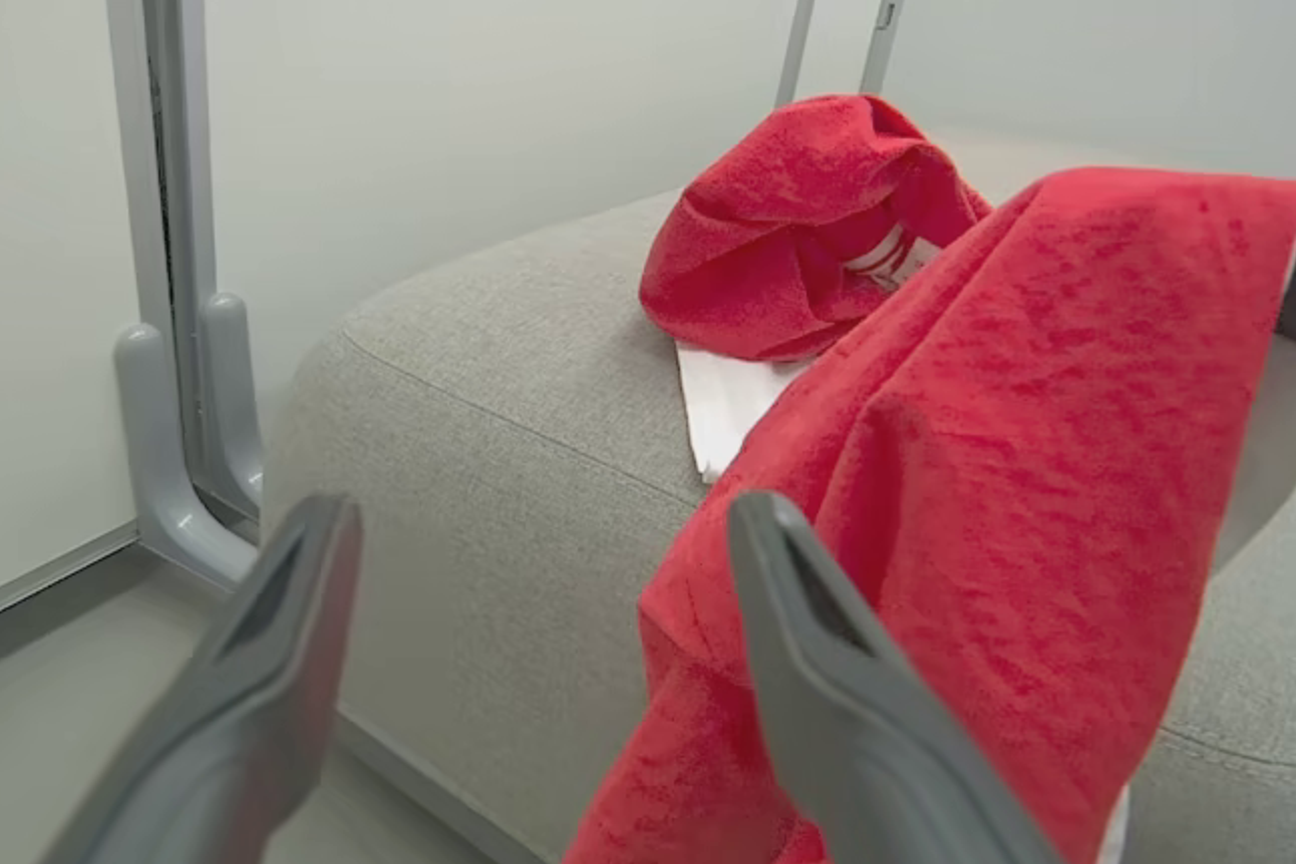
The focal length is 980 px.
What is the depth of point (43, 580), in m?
0.726
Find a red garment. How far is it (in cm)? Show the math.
Pixel: (761, 283)
Opposite edges: (674, 336), (918, 130)
Size in pixels = √((918 − 674)² + (336 − 130)²) = 319 px
Actual size ≈ 13.3 cm
Distance = focal length × actual size / size in pixels = 980 × 13.3 / 319 = 40.9 cm
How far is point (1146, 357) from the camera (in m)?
0.186
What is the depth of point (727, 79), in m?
1.340
